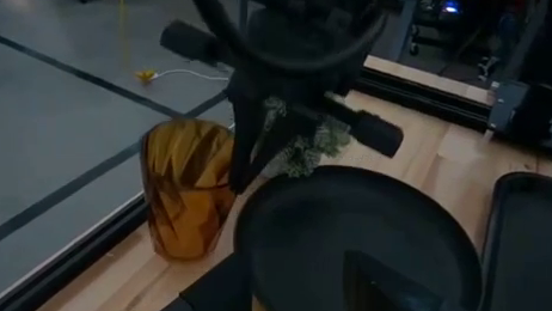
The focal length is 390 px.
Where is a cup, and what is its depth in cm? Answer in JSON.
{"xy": [185, 156], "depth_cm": 31.8}
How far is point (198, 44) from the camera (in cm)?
26.4
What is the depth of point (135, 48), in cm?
273.0
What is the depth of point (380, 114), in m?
0.668
